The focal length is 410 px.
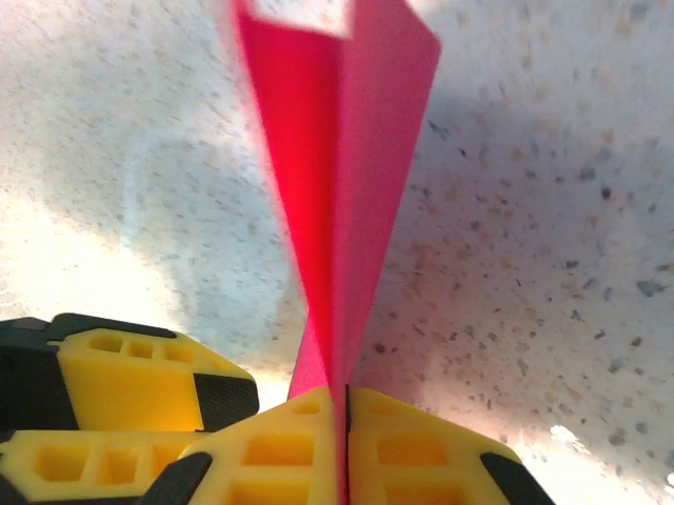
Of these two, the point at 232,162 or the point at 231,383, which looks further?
the point at 232,162

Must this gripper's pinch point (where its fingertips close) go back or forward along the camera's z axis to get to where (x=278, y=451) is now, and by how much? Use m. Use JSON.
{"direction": "back", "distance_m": 0.023}

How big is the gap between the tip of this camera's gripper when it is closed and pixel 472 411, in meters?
0.040

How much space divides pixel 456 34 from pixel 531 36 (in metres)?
0.018

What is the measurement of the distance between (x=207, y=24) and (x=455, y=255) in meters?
0.136

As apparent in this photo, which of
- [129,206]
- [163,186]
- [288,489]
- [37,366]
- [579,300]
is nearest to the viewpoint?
[288,489]

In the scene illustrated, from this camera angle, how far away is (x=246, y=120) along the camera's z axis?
0.155 m

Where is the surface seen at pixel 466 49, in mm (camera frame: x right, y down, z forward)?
(32, -51, 101)

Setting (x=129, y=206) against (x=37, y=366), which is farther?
(x=129, y=206)

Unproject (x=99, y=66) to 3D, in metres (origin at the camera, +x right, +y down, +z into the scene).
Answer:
(-0.133, -0.106, 0.227)

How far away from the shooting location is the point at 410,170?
4.52 inches

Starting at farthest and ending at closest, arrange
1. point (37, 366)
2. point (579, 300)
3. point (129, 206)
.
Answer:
point (129, 206), point (37, 366), point (579, 300)

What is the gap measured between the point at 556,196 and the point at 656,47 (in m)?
0.032

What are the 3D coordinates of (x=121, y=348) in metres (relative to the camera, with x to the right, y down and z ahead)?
(-0.072, 0.030, 0.135)

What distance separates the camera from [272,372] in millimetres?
162

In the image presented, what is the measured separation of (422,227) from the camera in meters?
0.114

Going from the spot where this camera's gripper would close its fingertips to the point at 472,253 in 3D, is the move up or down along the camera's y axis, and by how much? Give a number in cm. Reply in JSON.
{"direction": "up", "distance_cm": 3.6}

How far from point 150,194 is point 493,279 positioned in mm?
174

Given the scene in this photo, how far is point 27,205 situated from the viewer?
0.336 meters

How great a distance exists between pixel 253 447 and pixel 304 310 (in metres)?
0.080

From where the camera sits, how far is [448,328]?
11.3 centimetres

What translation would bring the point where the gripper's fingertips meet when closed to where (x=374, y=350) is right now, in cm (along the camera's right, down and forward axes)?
(1.0, -0.5, 3.6)

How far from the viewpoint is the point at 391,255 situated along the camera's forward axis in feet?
0.400

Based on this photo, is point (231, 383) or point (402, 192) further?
point (231, 383)

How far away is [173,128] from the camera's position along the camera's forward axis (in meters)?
0.187

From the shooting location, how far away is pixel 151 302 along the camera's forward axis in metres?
0.219

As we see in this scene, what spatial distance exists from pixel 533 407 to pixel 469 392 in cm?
1.6
